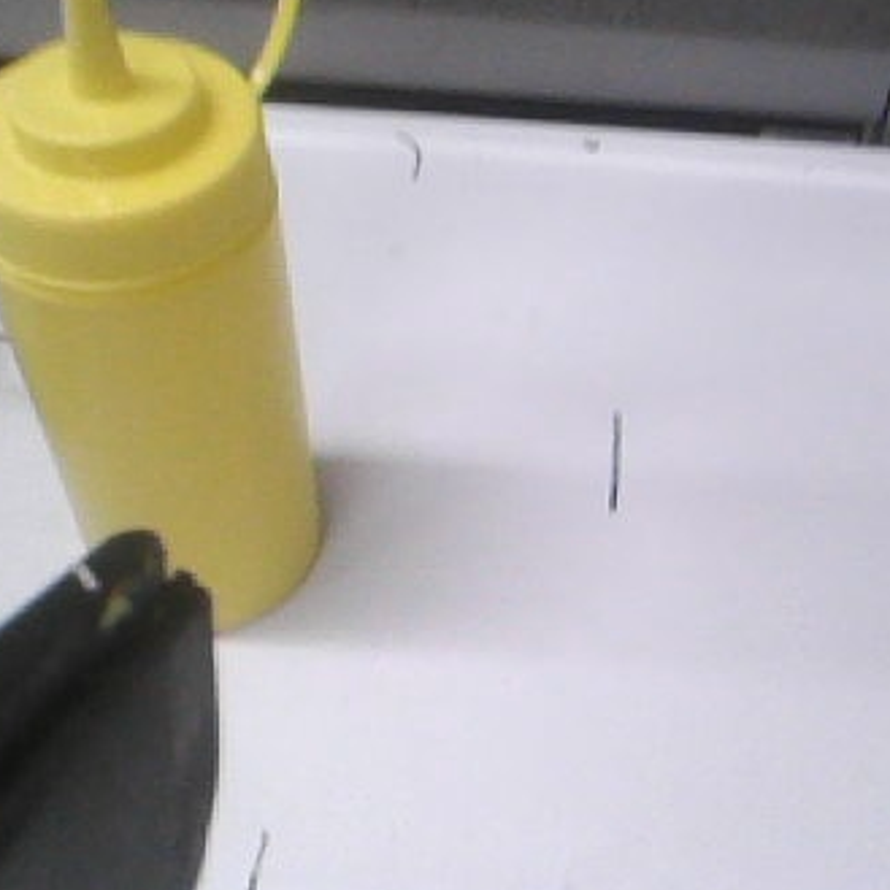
Distance, please: fingertips to the bottle. Tell me briefly.
Answer:
Measured from the fingertips, the bottle is 17.4 centimetres away.
